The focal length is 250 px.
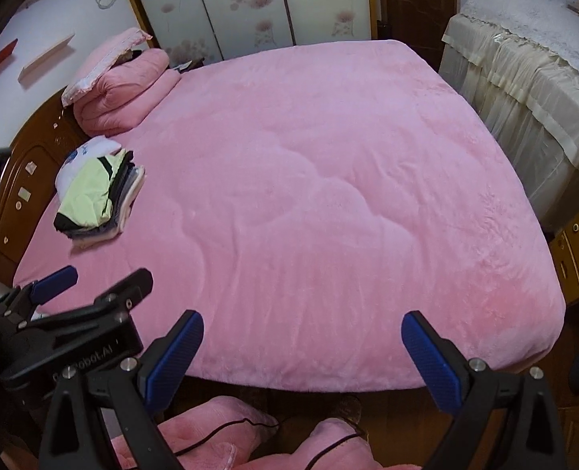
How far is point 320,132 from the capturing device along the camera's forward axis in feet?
1.955

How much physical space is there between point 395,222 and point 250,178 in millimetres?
333

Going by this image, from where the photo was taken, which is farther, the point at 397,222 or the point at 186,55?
the point at 186,55

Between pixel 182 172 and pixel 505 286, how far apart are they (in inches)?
32.00

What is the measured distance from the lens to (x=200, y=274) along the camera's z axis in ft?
1.448

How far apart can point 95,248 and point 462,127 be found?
111.4cm

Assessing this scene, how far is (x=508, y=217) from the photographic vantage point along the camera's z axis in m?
0.356

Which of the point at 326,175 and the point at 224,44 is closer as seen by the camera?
the point at 326,175

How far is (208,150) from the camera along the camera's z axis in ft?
2.188

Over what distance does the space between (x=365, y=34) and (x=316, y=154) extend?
1820 millimetres

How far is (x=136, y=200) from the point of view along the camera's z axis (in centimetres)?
62.3

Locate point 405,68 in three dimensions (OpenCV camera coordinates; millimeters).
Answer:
(475, -700, 762)

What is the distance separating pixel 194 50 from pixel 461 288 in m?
2.486

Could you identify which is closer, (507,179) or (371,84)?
(507,179)

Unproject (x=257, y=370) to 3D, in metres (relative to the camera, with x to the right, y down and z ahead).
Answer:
(-0.053, 0.216, 0.347)

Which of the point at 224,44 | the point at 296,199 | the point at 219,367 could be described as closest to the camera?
the point at 219,367

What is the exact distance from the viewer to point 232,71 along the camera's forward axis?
1064 mm

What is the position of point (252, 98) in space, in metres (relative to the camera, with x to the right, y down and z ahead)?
(-0.144, -0.508, 0.804)

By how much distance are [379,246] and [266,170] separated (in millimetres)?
307

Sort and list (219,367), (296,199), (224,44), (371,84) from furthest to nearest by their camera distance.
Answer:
(224,44) > (371,84) > (296,199) > (219,367)

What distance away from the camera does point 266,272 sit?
420 millimetres

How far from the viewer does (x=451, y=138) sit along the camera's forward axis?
49.5 centimetres

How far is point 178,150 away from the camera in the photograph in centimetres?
71.5
